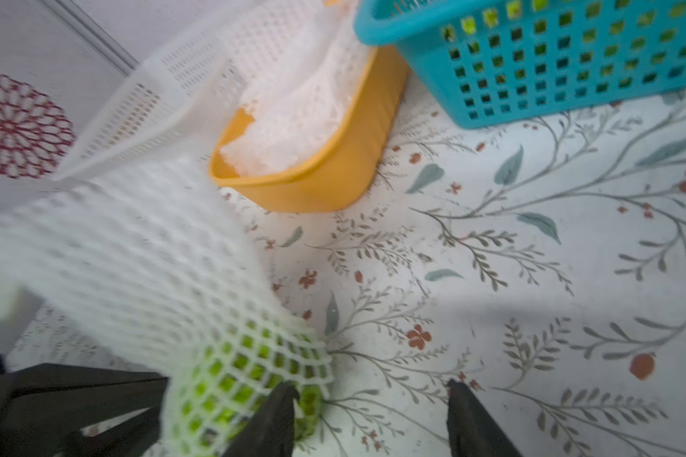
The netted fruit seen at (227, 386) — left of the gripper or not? yes
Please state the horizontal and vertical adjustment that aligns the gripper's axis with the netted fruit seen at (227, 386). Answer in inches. 2.5in to the left, 0.9in down
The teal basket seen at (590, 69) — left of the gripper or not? no
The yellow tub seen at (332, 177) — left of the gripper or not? yes
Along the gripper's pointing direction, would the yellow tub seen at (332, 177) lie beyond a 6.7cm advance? yes
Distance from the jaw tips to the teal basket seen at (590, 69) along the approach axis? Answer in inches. 5.0in
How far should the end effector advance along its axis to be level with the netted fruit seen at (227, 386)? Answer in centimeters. 2.2cm
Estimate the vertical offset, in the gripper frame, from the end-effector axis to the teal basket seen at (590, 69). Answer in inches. 3.6in up
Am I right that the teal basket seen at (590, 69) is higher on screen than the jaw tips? yes
